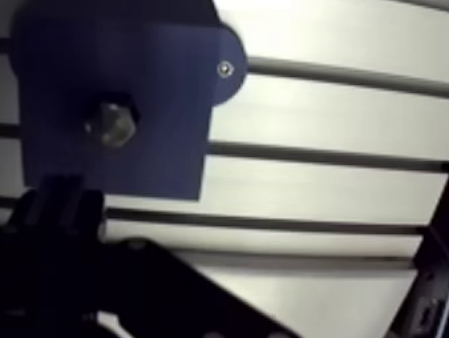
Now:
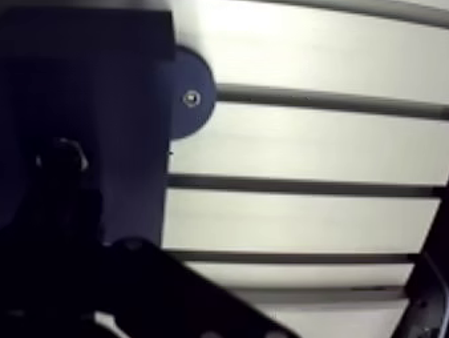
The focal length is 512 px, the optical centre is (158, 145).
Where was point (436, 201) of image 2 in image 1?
[444, 176]
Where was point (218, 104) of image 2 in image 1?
[248, 75]
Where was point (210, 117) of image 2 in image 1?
[241, 88]
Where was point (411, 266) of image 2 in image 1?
[419, 239]
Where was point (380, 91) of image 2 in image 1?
[393, 68]
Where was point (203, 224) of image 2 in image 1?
[227, 189]
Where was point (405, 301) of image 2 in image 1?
[414, 272]
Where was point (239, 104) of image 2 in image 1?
[266, 76]
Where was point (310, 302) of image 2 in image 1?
[323, 269]
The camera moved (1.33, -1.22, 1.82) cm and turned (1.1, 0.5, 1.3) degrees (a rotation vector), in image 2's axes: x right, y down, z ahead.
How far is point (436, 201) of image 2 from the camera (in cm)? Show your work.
Match in image 1: (444, 176)
Lens distortion: too large to triangulate
Estimated depth ≈ 26.7 cm
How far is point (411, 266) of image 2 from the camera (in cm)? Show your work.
Match in image 1: (419, 239)
Lens distortion: too large to triangulate
Estimated depth ≈ 29.1 cm
